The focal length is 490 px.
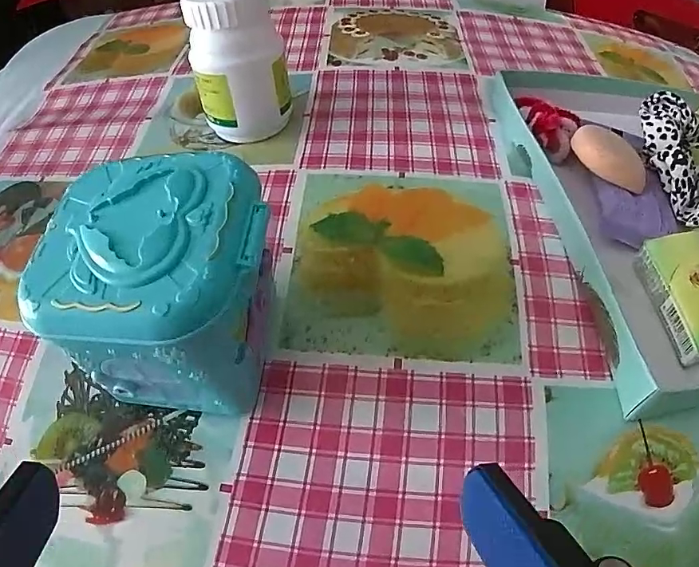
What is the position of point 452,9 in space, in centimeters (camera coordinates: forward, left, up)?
(42.4, -11.2, 27.0)

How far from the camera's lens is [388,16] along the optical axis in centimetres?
41.3

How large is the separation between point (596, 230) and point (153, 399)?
245 mm

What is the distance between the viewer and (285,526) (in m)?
0.169

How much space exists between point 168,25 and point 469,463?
0.477 metres

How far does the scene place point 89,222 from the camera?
151 millimetres

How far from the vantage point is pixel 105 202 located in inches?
6.10

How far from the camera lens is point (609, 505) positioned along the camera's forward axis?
0.170 m

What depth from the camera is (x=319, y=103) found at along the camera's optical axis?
1.099ft

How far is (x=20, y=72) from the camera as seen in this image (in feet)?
1.342

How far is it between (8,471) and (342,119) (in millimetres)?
293

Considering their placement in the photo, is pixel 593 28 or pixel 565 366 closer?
pixel 565 366

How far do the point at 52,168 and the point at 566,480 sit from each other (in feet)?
1.215

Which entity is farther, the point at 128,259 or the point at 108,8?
the point at 108,8

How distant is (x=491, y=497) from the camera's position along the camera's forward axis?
95 millimetres

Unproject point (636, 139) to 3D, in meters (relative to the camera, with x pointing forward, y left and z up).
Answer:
(0.287, -0.202, 0.102)

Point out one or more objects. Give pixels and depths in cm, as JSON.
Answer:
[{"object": "turquoise moulded plastic box", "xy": [144, 276], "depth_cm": 13.5}, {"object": "white smooth plastic bottle", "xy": [239, 68], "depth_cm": 26.2}]

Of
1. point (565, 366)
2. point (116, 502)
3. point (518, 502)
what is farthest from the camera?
point (565, 366)
